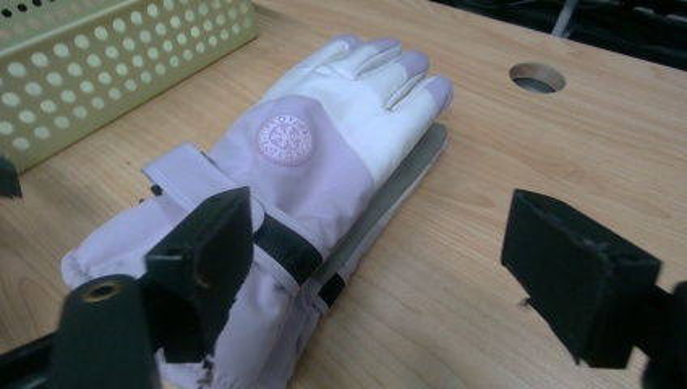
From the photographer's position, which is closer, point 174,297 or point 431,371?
point 174,297

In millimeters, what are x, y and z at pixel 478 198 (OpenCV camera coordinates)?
(94, 2, 242)

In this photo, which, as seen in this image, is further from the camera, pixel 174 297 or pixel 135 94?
pixel 135 94

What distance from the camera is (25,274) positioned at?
0.216m

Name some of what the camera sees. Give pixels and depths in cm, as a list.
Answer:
- round pale emblem (285, 140): 17.6 cm
- glove (324, 162): 18.2 cm

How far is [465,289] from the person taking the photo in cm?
20.2

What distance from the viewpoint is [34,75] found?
0.243 metres

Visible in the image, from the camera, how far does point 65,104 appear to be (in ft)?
0.876

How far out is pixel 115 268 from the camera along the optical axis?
15.1cm

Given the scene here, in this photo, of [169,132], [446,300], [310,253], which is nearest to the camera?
[310,253]

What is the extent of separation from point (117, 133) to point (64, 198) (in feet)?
0.228

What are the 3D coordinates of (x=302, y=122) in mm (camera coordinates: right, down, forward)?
(-21, -38, 182)

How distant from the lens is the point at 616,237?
0.071 meters

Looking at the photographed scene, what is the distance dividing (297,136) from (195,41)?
0.719 feet

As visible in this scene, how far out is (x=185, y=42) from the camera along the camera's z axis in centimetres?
31.9

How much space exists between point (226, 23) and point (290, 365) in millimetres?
318

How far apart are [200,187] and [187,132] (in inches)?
6.08

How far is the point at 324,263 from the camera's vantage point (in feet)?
0.628
